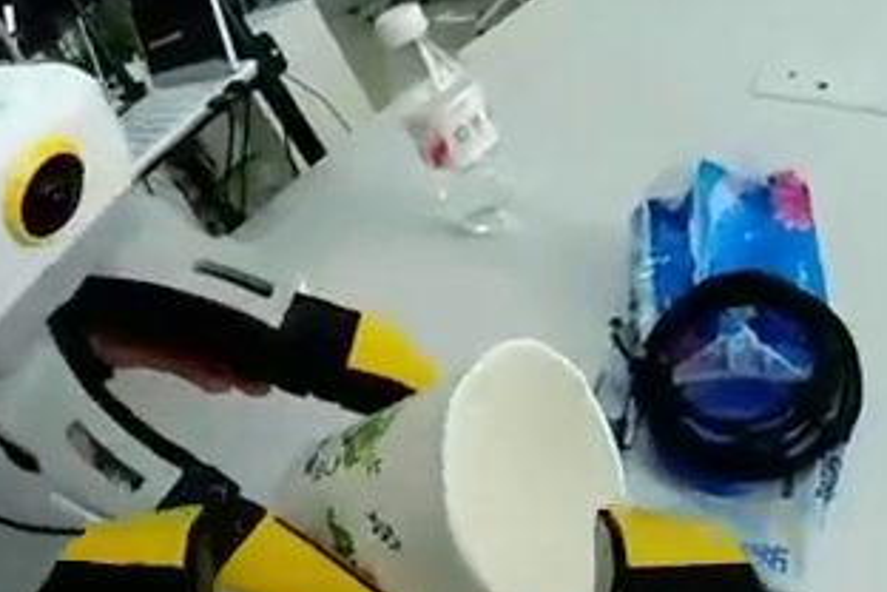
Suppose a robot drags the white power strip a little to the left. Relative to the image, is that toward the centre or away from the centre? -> Toward the centre
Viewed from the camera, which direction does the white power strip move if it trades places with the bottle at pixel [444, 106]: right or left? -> Left
